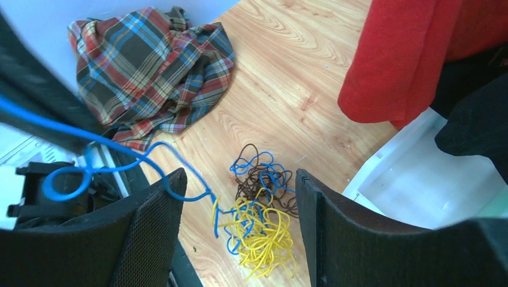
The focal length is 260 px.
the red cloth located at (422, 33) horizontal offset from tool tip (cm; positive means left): -11.7
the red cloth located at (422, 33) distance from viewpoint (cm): 16.5
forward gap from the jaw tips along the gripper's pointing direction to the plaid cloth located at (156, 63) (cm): 28.2
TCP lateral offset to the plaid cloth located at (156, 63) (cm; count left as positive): +14.9
